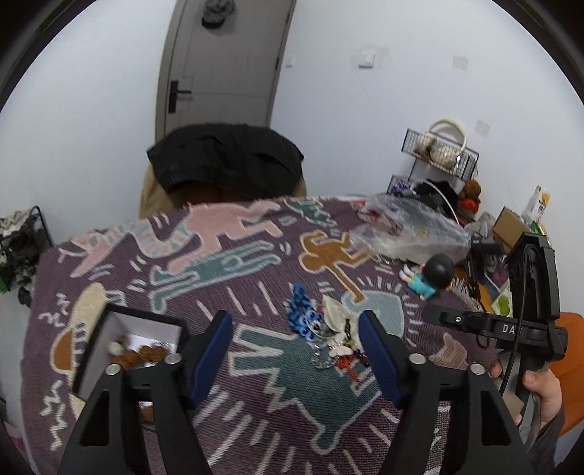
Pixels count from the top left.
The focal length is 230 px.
Q: Which is the more faraway one, the black box at (134, 345) or the surface at (337, 137)? Reply in plain English.
A: The surface at (337, 137) sits farther back.
Q: checking depth order, the purple patterned blanket at (255, 402) or the surface at (173, 89) nearer the camera? Reply in plain English.
A: The nearer one is the purple patterned blanket at (255, 402).
Q: Distance between the black box at (134, 345) and the surface at (275, 385) please
Reply in plain English.
A: roughly 17.5 centimetres
Q: Tell me how far into the scene the surface at (275, 385) sits, measured from the camera. Reply in plain English.
A: Roughly 21.6 centimetres from the viewpoint.
Q: How long would a straight line from the purple patterned blanket at (255, 402) to the surface at (292, 444) be? Reply in plain English.
A: Somewhere around 6.1 centimetres.
